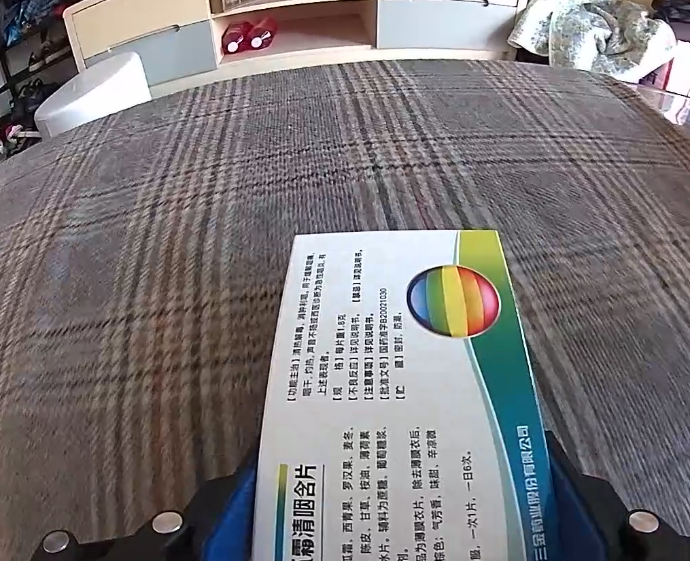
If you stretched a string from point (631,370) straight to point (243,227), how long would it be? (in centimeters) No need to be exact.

18 cm

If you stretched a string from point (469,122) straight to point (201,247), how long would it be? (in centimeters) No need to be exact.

18 cm

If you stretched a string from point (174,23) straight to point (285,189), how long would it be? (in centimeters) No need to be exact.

123 cm

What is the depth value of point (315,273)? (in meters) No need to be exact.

0.14 m

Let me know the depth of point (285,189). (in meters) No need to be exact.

0.21 m

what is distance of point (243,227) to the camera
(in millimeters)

192 mm

